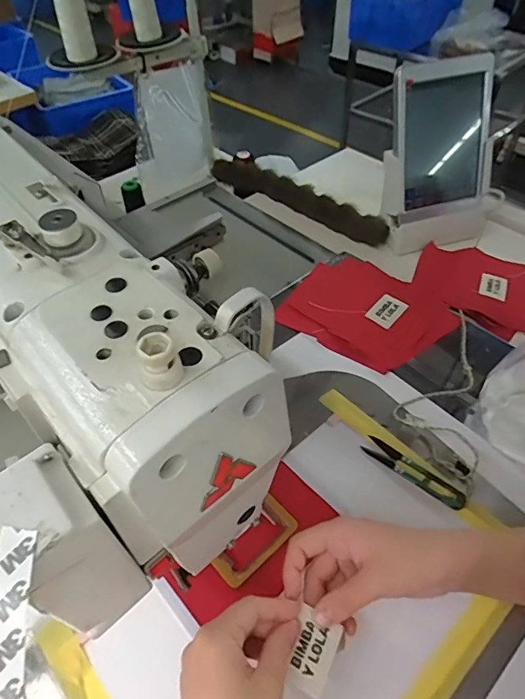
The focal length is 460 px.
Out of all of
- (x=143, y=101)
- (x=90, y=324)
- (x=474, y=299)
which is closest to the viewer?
(x=90, y=324)

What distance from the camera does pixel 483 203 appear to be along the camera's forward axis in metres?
0.770

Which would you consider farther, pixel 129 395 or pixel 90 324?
pixel 90 324

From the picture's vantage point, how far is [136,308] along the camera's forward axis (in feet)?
0.822

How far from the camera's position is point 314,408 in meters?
0.512

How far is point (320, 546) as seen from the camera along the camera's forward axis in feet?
1.179

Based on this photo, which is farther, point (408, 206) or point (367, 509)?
point (408, 206)

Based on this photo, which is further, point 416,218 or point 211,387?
point 416,218

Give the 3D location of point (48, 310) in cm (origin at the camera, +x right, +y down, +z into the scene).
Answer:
(-11.8, -2.2, 25.1)

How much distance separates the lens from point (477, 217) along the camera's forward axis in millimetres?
771

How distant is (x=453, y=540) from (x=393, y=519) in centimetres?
10.7

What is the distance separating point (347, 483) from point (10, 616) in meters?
0.344

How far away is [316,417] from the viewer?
0.507 m

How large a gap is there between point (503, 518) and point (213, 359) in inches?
14.08

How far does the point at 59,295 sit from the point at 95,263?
31 millimetres

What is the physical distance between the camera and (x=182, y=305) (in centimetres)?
25.1

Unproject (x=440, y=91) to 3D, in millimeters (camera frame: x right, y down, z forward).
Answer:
(242, -352, 636)

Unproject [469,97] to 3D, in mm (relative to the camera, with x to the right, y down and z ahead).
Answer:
(275, -336, 621)

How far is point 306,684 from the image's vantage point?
31.2 centimetres

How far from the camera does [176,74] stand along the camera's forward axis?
875 millimetres

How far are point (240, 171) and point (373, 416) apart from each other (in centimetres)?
54.9

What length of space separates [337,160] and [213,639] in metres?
0.879

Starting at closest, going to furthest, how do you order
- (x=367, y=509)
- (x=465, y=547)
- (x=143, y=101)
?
(x=465, y=547) → (x=367, y=509) → (x=143, y=101)
